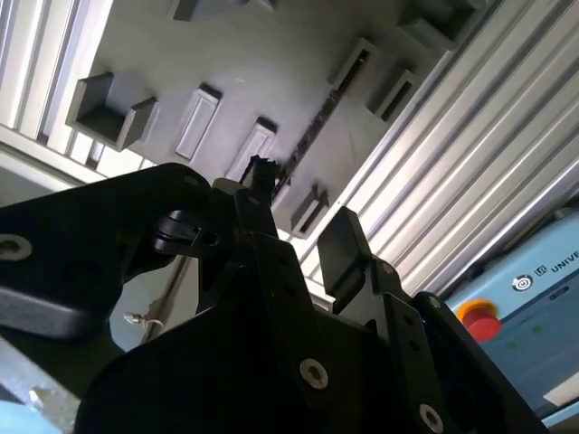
Tell me the distance from the viewpoint to the spot at x=92, y=306. I need it in cm. Roughly is fine. Use a full sentence.
The estimated depth of the spot at x=92, y=306 from the camera is 6 centimeters.
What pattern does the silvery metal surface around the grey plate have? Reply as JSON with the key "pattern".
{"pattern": "parallel grooves"}
Let me know the depth of the spot at x=520, y=145. I need it in cm. Roughly is fine. Use a full sentence.
Relative to the camera, the spot at x=520, y=145 sits at a depth of 28 centimeters.
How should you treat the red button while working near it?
Avoid bumping it; press only to stop.
I'm trying to tell which is farther from the camera, the spot at x=23, y=127 or the spot at x=51, y=302. Use a full sentence.
In this photo, of the spot at x=23, y=127 and the spot at x=51, y=302, the more distant one is the spot at x=23, y=127.
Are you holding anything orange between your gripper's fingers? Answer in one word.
No
How far back is the blue-grey pendant at pixel x=525, y=308 relative to the spot at x=336, y=259, as seen by the camera in cm? Roughly is fine. Use a full sentence.
How much farther the blue-grey pendant at pixel x=525, y=308 is than the spot at x=336, y=259 from the camera: 19 centimeters.
